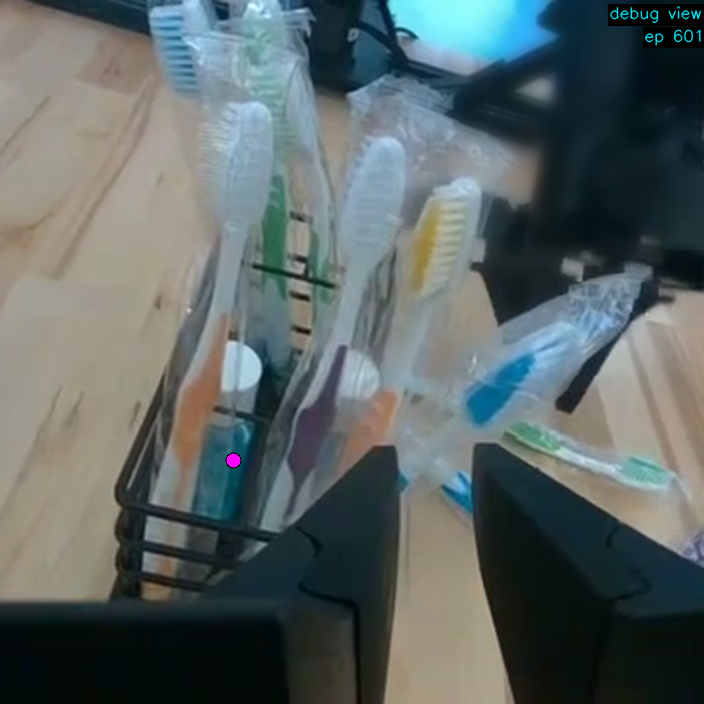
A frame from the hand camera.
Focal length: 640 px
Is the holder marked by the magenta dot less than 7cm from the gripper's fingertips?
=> No
